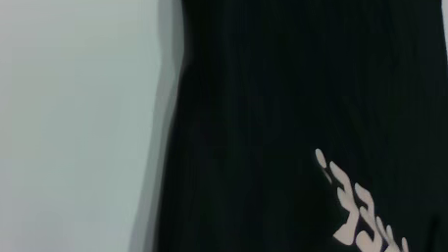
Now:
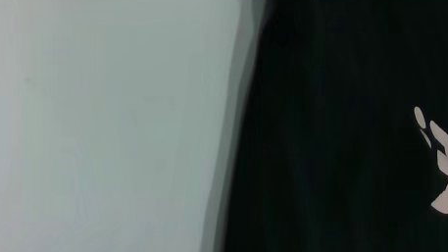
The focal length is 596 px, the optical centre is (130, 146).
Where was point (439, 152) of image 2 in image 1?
[339, 189]
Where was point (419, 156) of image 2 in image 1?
[321, 191]
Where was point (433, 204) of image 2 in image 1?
[335, 235]
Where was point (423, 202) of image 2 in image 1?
[327, 232]
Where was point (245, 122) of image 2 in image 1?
[169, 155]
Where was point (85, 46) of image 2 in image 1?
[28, 84]
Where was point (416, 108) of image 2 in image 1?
[317, 150]
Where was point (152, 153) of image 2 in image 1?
[88, 180]
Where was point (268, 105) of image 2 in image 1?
[189, 141]
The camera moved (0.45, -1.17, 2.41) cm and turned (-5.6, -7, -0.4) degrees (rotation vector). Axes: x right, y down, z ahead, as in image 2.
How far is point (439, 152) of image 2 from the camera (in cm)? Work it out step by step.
Match in image 1: (339, 189)
Lens distortion: small
Without the rotation = (339, 189) rotated by (5.6, 7, 0.4) degrees = (424, 133)
Disparity in y = 133 - 152 = -19 px
Pixels from centre = 133 - 146 = -13 px
Depth = (focal length * move down - pixels from centre * move ahead) / disparity = (596 * (-1.17) - (-13) * 2.41) / (-19) = (-697.32 - (-31.33)) / (-19) = -665.99 / (-19) = 35.1 cm
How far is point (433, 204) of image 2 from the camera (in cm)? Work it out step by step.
Match in image 1: (335, 235)
Lens distortion: small
Without the rotation = (335, 235) rotated by (5.6, 7, 0.4) degrees = (417, 181)
Disparity in y = 181 - 204 = -23 px
Pixels from centre = 181 - 146 = 35 px
Depth = (focal length * move down - pixels from centre * move ahead) / disparity = (596 * (-1.17) - 35 * 2.41) / (-23) = (-697.32 - 84.35) / (-23) = -781.67 / (-23) = 34.0 cm
